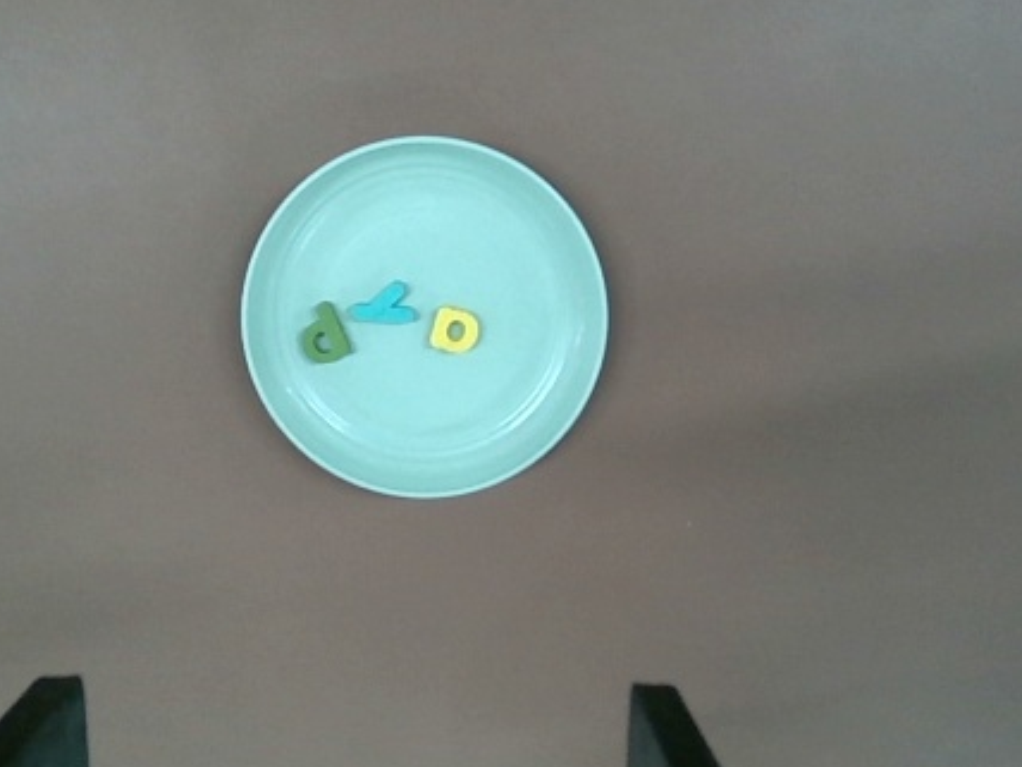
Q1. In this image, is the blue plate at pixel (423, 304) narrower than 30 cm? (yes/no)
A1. yes

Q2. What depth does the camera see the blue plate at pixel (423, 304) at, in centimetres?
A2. It's roughly 52.1 cm from the lens.

